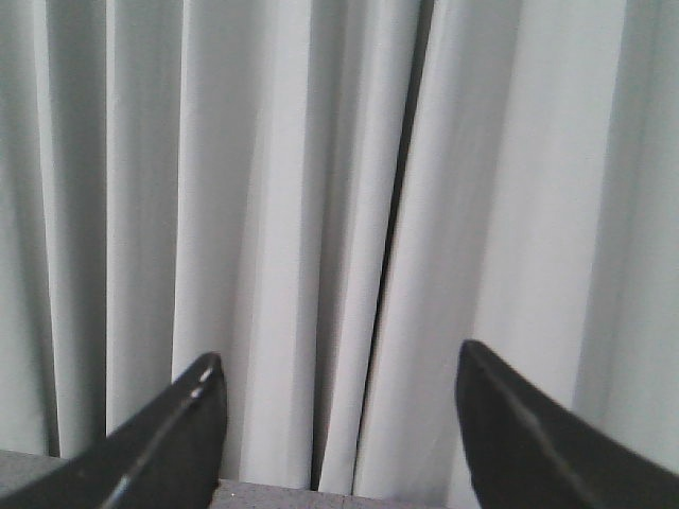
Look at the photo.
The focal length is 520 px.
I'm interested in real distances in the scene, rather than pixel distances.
the spot at (50,242) → the spot at (92,390) length - 8.3 inches.
nearer of the spot at (20,411) and the spot at (414,152) - The spot at (414,152).
the spot at (307,332) depth - 24.5 inches.
the spot at (20,411) ↔ the spot at (414,152) distance - 23.8 inches.
greater camera distance (the spot at (620,203), the spot at (92,390)) - The spot at (92,390).
the spot at (50,242) camera depth - 25.3 inches.
lens-to-spot at (343,274) distance - 24.5 inches.
